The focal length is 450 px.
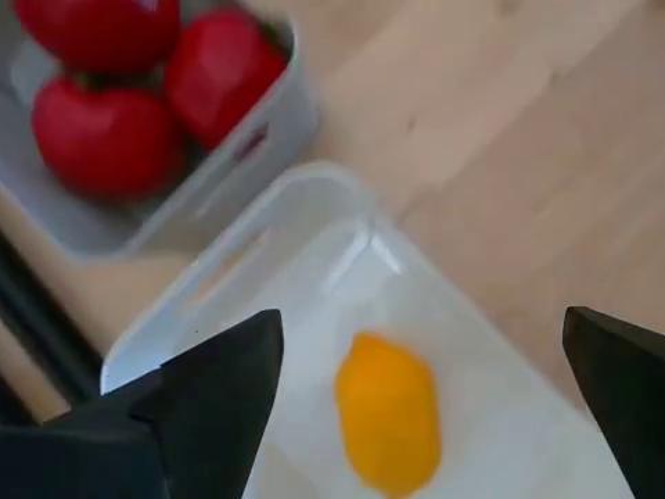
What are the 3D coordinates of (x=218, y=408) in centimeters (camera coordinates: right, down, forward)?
(-1.9, 2.6, 7.6)

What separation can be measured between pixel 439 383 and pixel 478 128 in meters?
0.145

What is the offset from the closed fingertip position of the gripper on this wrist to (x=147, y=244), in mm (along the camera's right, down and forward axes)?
(-96, -22, 83)

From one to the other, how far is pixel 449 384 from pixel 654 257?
0.132m

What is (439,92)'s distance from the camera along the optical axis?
254mm

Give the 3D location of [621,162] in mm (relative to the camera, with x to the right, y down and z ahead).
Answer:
(160, -48, 233)

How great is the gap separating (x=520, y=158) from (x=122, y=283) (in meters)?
0.244

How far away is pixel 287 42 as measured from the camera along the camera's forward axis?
0.681ft

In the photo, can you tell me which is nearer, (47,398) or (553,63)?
(553,63)

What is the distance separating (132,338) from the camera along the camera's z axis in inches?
7.43

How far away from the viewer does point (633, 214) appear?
230 mm

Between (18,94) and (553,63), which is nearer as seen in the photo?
(553,63)

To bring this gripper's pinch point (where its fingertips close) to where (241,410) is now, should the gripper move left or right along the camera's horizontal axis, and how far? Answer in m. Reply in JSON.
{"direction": "left", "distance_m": 0.038}

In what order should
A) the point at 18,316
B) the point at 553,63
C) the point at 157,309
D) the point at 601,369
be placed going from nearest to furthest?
the point at 601,369 → the point at 157,309 → the point at 553,63 → the point at 18,316

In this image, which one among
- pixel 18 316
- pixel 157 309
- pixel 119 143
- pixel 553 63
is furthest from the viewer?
pixel 18 316

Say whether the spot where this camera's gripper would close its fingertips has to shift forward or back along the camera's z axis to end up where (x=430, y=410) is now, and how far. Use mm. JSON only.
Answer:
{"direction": "forward", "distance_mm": 122}

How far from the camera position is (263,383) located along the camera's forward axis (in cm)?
9.5

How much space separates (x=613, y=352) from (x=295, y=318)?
0.639 ft

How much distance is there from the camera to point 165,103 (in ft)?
0.744

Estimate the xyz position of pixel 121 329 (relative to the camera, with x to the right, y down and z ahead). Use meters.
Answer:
(-0.124, 0.047, 0.279)

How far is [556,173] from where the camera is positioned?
23.9 centimetres

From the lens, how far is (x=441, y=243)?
0.248 meters

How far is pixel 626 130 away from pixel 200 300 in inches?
9.61

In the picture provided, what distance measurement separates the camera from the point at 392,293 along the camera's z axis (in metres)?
0.251

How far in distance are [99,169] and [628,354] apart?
0.229 m

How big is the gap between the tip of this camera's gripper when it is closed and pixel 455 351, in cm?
14.7

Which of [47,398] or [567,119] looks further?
[47,398]
